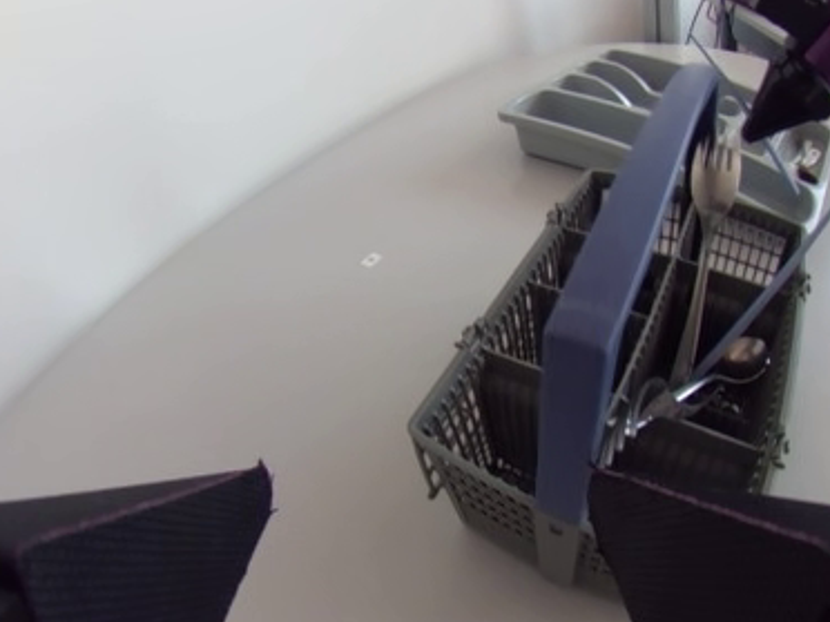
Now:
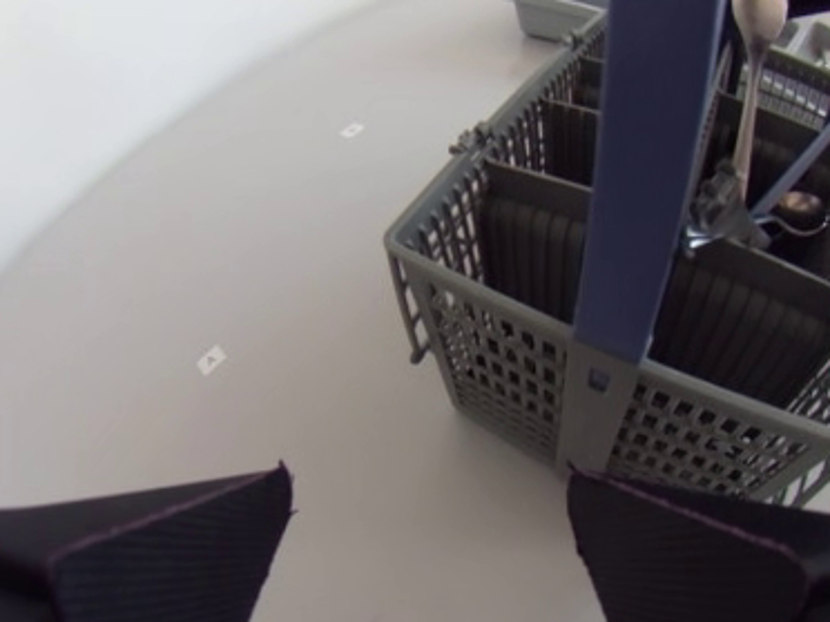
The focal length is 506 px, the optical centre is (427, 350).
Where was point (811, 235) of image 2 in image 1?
[749, 381]
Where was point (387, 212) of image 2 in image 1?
[404, 349]
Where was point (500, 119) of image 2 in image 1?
[494, 312]
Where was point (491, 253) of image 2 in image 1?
[489, 413]
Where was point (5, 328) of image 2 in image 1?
[54, 424]
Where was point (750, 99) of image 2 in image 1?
[706, 272]
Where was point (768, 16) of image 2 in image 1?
[724, 191]
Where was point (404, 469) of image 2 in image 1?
[423, 575]
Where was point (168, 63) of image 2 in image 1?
[197, 177]
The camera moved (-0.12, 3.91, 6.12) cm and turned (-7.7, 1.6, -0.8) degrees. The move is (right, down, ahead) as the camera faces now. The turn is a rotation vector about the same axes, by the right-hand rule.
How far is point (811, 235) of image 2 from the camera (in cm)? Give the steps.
In image 1: (749, 381)
Lens distortion: too large to triangulate
Depth by eye ≈ 16.5 cm
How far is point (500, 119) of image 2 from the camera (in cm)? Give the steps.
In image 1: (494, 312)
Lens distortion: too large to triangulate
Depth by eye ≈ 17.6 cm
